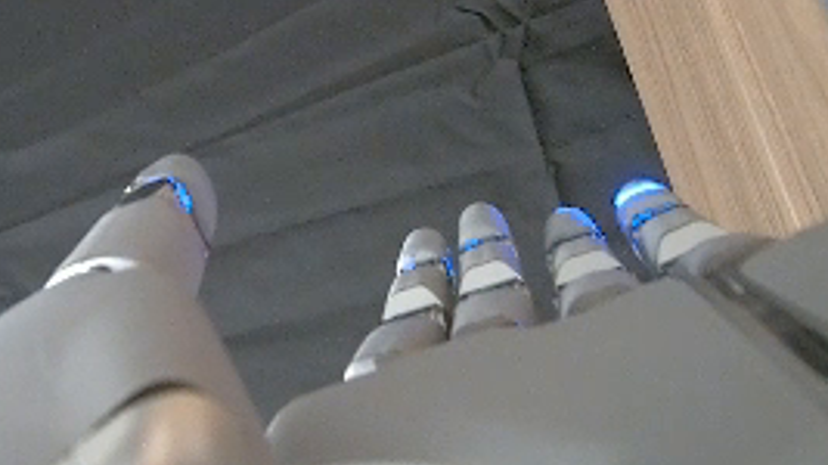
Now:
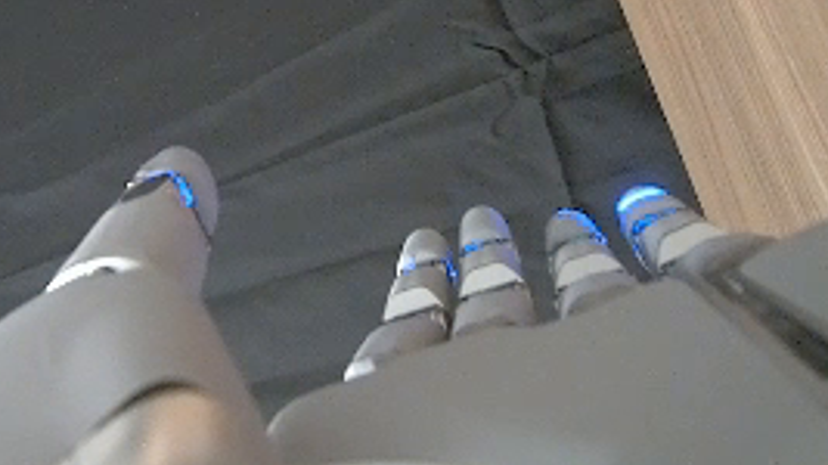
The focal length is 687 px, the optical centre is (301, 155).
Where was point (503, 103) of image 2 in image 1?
[483, 65]
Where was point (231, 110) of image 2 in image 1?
[218, 70]
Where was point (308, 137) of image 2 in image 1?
[294, 97]
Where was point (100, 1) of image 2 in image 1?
out of view
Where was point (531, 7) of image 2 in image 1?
out of view
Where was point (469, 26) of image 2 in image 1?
out of view
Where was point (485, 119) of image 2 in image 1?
[464, 80]
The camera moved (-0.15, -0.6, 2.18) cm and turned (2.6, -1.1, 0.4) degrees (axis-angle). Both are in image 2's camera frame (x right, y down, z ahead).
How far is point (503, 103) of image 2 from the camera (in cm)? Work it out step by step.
Same point in image 1: (483, 65)
Lens distortion: small
Corrected for the turn = (483, 65) rotated by (-2.6, 1.1, -0.4) degrees = (496, 95)
Disparity in y = 95 − 103 = -8 px, too small to triangulate
Depth ≈ 59.6 cm
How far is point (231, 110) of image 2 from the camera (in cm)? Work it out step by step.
Same point in image 1: (218, 70)
Lens distortion: small
Corrected for the turn = (218, 70) rotated by (-2.6, 1.1, -0.4) degrees = (231, 102)
Disparity in y = 102 − 110 = -8 px, too small to triangulate
Depth ≈ 71.5 cm
